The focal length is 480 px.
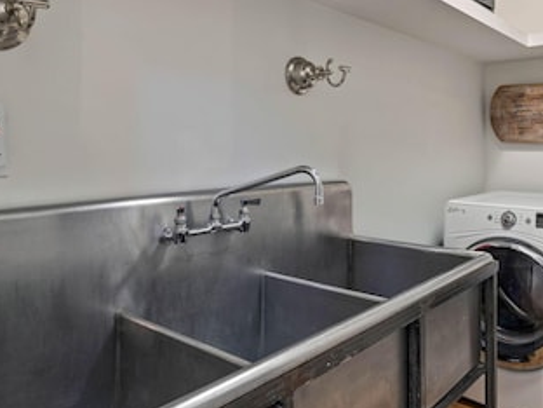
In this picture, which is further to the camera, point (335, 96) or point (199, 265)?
point (335, 96)

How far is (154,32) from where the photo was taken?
4.31 ft

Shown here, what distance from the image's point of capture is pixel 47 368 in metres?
1.17

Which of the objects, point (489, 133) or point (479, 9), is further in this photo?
point (489, 133)

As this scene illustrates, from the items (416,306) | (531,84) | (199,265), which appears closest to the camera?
(416,306)

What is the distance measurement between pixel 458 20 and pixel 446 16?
3.1 inches

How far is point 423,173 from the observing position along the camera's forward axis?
2.35 meters

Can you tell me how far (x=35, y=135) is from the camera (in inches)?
45.4

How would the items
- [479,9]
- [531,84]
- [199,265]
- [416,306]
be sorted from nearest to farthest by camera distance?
[416,306]
[199,265]
[479,9]
[531,84]

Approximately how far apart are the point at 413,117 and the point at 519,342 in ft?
3.80

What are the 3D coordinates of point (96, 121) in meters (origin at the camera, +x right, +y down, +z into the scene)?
(-0.41, -0.21, 1.24)

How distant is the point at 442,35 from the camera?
2105 millimetres

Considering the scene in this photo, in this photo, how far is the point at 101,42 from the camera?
1.23 metres

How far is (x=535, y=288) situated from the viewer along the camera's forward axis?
2.10 m

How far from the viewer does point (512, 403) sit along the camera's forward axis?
219 centimetres

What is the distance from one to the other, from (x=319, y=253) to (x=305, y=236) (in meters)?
0.10

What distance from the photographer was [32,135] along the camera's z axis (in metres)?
1.15

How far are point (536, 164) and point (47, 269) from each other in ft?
8.71

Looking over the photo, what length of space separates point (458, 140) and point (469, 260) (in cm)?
141

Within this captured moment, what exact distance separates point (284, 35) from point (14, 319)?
3.63 ft

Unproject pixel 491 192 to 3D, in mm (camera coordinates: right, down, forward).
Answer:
(1387, -70, 2828)

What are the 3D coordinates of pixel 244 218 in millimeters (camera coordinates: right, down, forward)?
(-67, 36, 1448)

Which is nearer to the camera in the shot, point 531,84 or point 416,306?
point 416,306
